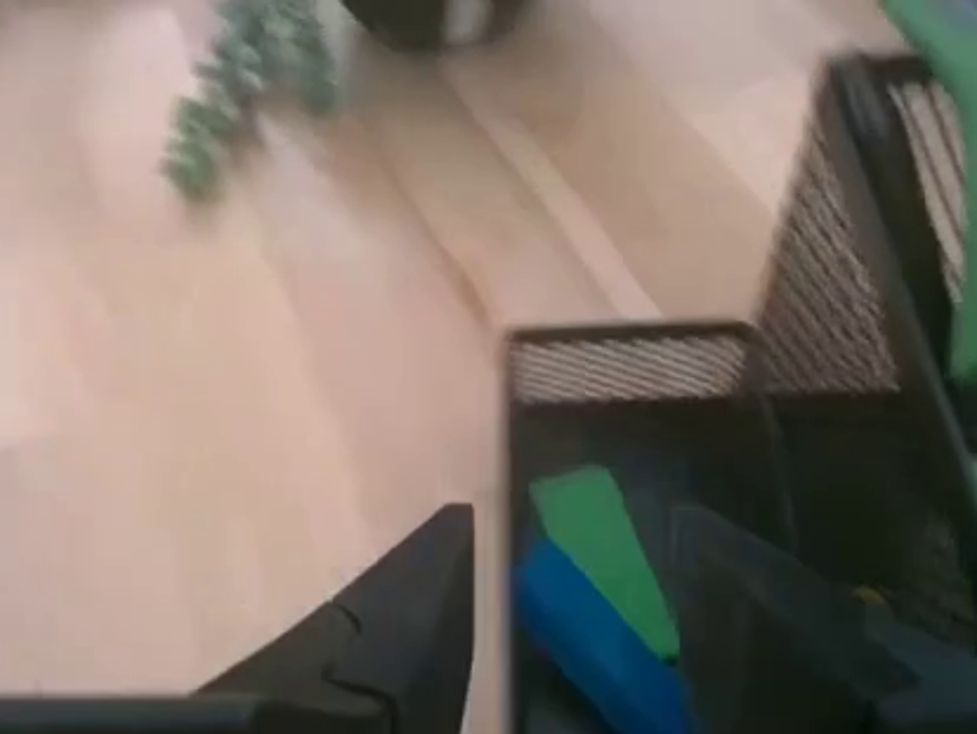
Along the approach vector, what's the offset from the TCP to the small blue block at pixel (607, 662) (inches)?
0.9 inches along the approach axis.
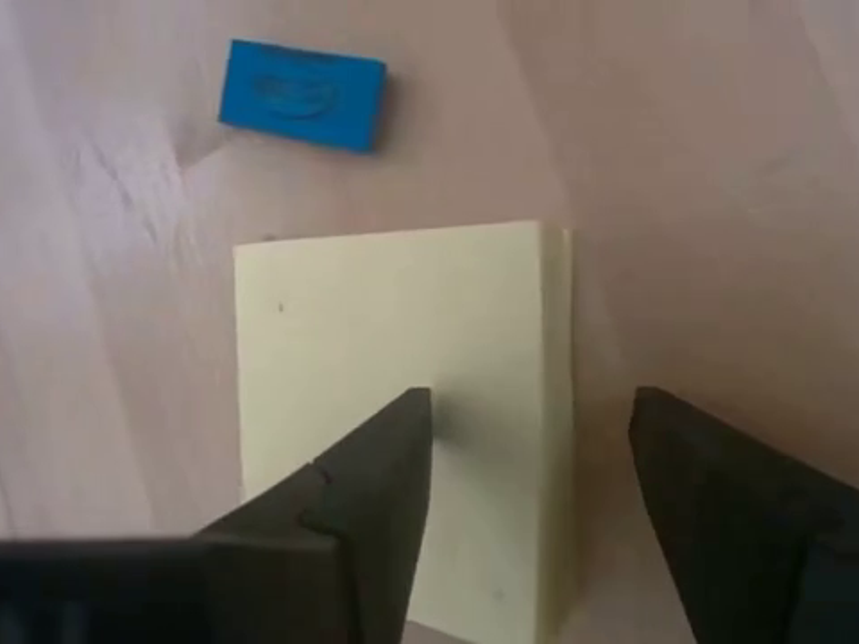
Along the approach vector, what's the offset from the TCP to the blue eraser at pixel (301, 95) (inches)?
1.6 inches along the approach axis.
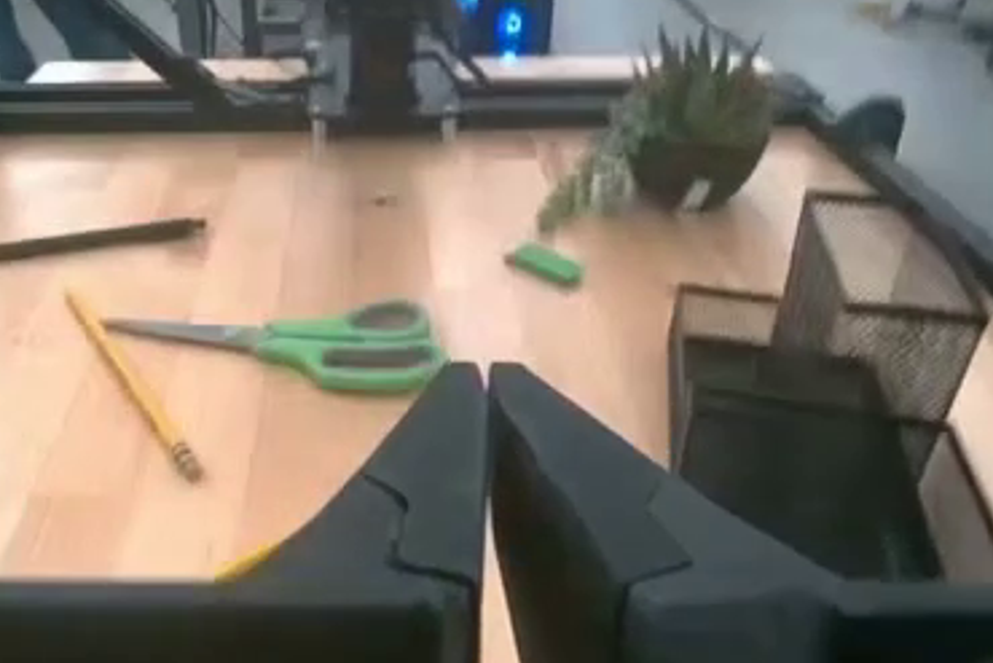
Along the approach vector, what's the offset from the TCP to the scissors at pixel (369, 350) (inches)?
12.7 inches along the approach axis.
